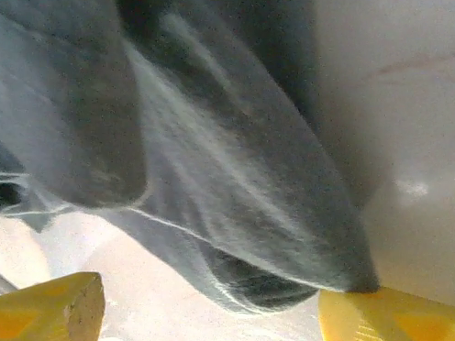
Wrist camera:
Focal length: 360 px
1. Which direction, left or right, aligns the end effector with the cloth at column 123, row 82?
left
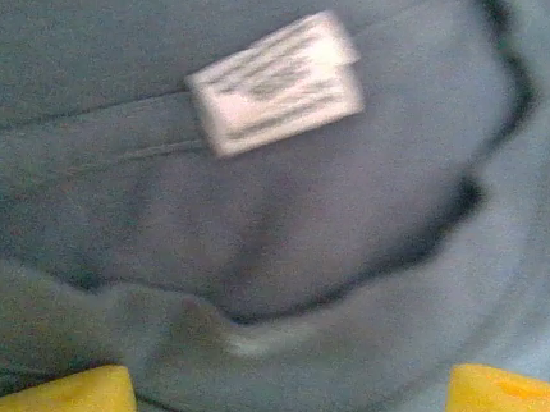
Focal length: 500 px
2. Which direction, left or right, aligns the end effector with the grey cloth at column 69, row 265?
left
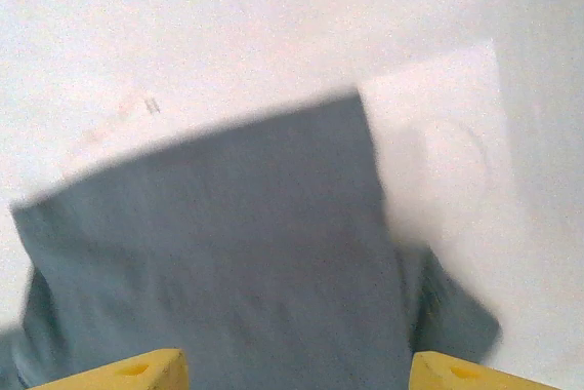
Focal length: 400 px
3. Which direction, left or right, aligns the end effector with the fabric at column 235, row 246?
left
